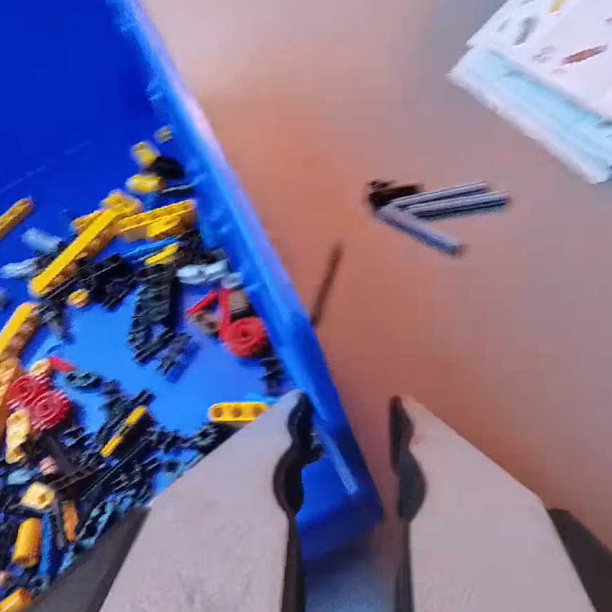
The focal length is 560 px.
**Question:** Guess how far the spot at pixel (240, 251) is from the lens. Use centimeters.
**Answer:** 17.9 centimeters.

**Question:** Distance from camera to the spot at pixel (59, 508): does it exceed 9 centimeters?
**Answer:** Yes.

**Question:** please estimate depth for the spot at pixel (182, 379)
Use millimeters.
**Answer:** 231 millimeters.

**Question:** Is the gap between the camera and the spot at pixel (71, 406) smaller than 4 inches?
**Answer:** No.

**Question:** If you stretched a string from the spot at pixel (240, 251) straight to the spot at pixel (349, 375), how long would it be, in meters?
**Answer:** 0.066 meters.

